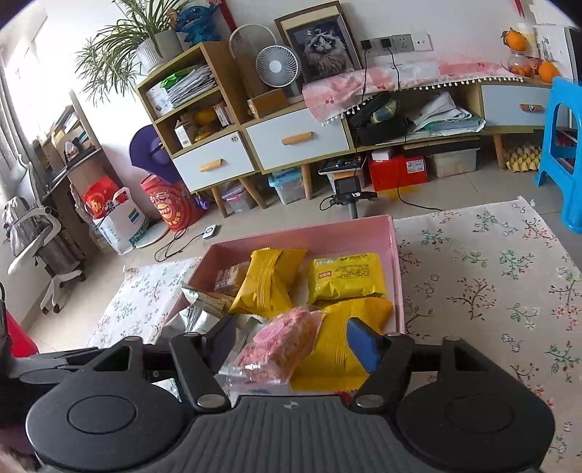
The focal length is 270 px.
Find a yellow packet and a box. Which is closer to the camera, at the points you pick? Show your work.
Yellow packet: pixel (356, 275), depth ~ 27.2 cm
Box: pixel (401, 171), depth ~ 95.0 cm
Depths: 27.2 < 95.0
Closer: yellow packet
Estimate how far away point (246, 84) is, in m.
0.942
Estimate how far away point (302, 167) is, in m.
1.075
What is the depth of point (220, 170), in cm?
110.0
